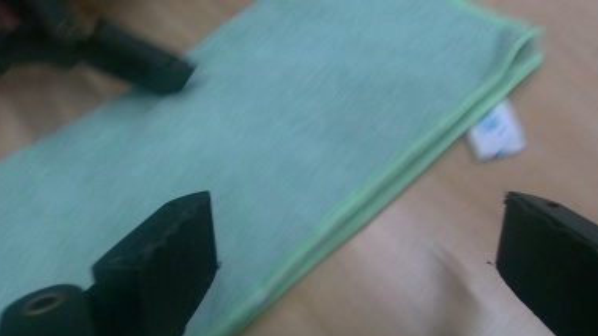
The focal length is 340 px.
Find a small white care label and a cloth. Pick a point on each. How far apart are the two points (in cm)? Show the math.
Small white care label: pixel (498, 132), depth ≈ 14.5 cm
Cloth: pixel (294, 132), depth ≈ 14.9 cm
Difference in the image plane ≈ 8.8 cm
Depth difference = 14.9 − 14.5 = 0.4 cm
Straight-line distance = √(difference in the image plane² + depth difference²) = √(8.8² + 0.4²) = 8.8 cm
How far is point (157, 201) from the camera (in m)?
0.140
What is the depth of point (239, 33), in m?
0.177
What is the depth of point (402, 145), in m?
0.144
